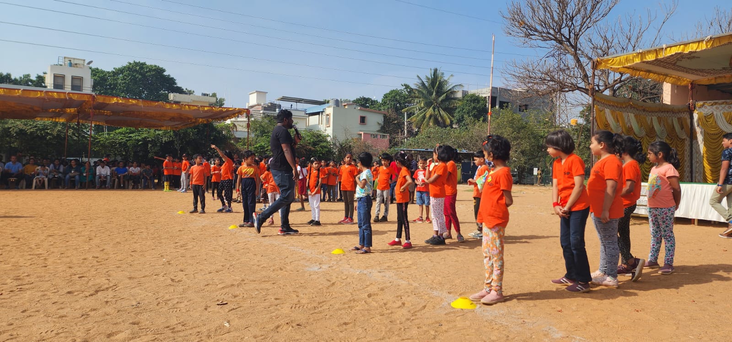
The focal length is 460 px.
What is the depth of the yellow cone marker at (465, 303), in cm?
424.2
